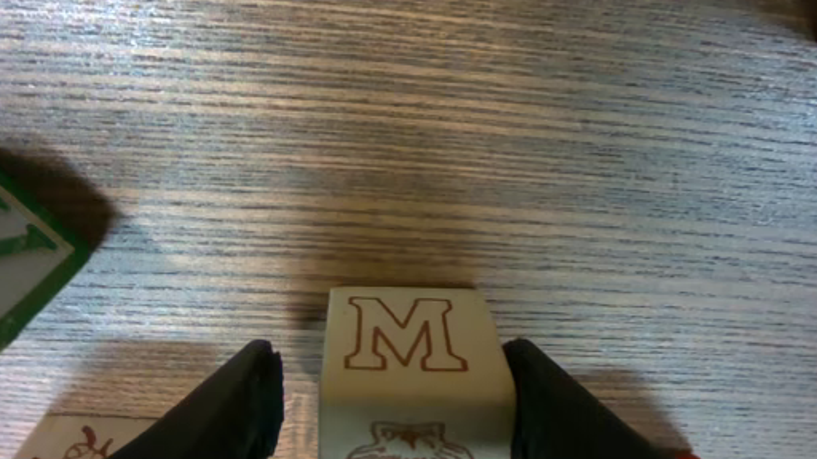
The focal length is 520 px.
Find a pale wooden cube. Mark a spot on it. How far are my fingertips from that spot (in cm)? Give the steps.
Where the fingertips would meet: at (392, 367), depth ≈ 9.5 cm
Pale wooden cube: at (417, 383), depth ≈ 8.0 cm
Ahead = object depth - fingertip depth = 8.0 - 9.5 = -1.5 cm
Right of the fingertips ≈ 0.4 cm
Down from the fingertips ≈ -0.3 cm
Straight-line distance = √(ahead² + right² + down²) = √((-1.5)² + 0.4² + (-0.3)²) = 1.6 cm
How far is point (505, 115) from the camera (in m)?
0.094
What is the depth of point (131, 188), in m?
0.096
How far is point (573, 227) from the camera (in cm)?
10.3
